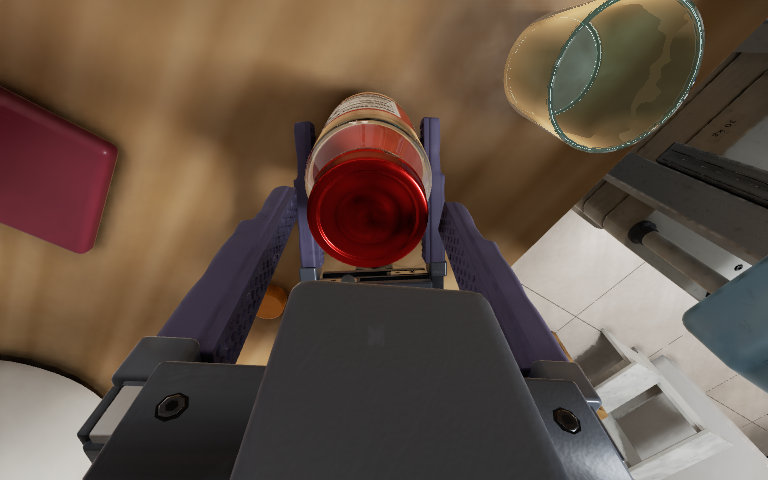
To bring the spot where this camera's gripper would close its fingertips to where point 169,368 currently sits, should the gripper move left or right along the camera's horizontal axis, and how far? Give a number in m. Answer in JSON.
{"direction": "left", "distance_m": 0.031}

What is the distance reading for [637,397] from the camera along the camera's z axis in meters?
1.693

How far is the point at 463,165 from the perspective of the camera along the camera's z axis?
1.025 feet

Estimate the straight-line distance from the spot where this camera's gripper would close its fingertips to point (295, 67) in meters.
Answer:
0.171

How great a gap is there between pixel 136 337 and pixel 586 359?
6.813 ft

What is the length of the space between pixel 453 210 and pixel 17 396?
55.1 cm

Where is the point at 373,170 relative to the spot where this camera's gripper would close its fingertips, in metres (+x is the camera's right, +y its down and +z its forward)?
(0.002, -0.015, -0.022)

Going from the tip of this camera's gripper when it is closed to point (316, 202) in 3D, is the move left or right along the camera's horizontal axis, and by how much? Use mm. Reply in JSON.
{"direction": "left", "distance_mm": 24}

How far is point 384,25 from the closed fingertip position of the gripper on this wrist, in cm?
17.3

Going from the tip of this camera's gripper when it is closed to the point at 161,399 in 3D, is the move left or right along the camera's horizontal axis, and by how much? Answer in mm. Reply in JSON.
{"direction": "left", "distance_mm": 29}

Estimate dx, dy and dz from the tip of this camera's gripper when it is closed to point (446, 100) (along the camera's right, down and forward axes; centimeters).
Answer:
(6.1, -10.4, 11.5)

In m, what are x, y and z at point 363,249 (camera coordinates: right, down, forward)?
(-0.010, 0.005, 0.168)

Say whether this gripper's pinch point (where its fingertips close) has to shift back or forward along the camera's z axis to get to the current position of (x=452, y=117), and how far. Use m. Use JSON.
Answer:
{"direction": "forward", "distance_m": 0.122}

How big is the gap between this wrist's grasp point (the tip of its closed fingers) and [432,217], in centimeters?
7.2

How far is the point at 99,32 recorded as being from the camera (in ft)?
0.819

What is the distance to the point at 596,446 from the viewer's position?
0.181ft

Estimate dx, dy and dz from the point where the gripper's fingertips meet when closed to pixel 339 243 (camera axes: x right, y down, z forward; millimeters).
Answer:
(-16, 17, -2)

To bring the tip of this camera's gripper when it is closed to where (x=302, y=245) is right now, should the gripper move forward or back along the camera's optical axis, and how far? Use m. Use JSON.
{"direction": "forward", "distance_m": 0.062}

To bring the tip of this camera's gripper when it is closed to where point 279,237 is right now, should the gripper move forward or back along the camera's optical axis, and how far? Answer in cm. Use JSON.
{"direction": "back", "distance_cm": 3.8}

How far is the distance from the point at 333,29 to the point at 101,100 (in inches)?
8.00
